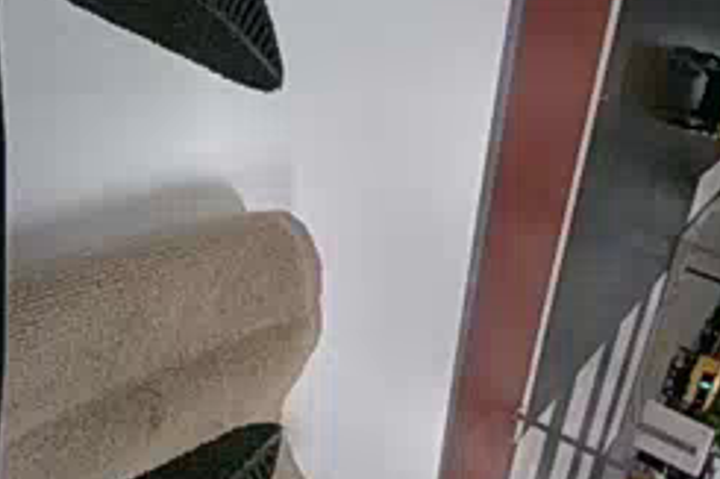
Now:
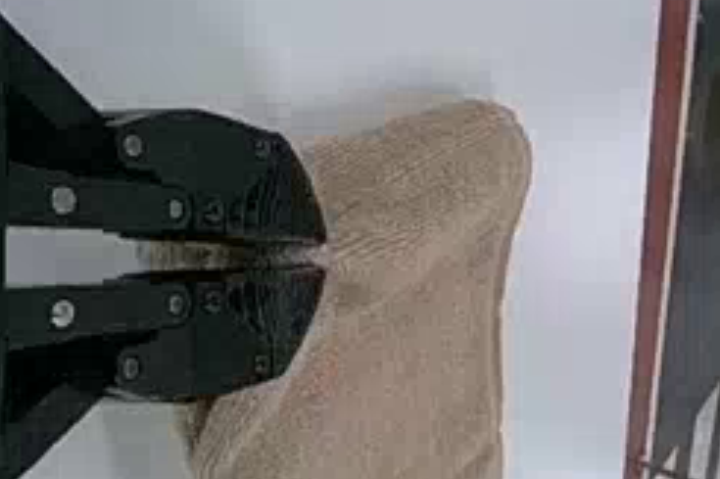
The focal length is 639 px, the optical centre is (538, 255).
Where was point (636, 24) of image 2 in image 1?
[476, 57]
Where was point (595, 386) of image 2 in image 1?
[407, 393]
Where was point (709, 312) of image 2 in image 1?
[602, 277]
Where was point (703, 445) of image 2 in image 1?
[581, 400]
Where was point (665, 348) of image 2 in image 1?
[554, 307]
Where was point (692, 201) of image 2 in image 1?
[597, 168]
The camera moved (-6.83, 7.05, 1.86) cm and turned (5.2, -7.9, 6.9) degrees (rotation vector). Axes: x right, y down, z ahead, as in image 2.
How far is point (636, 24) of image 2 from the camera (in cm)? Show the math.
In image 1: (476, 57)
Lens distortion: small
Corrected for the turn = (476, 57) rotated by (-5.2, 7.9, -6.9) degrees = (545, 123)
Shift in y = 123 - 24 = 99 px
Pixels from centre = 123 - 255 = -132 px
Depth = (focal length · move down - pixels from centre · move ahead) / shift = (639 · 7.05 - (-132) · 1.86) / 99 = (4504.95 - (-245.52)) / 99 = 4750.47 / 99 = 48.0 cm
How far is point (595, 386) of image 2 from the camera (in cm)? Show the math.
In image 1: (407, 393)
Lens distortion: small
Corrected for the turn = (407, 393) rotated by (-5.2, 7.9, -6.9) degrees = (516, 462)
Shift in x = 516 - 595 = -79 px
Pixels from centre = 516 - 538 = -22 px
Depth = (focal length · move right - pixels from centre · move ahead) / shift = (639 · (-6.83) - (-22) · 1.86) / (-79) = (-4364.37 - (-40.92)) / (-79) = -4323.45 / (-79) = 54.7 cm
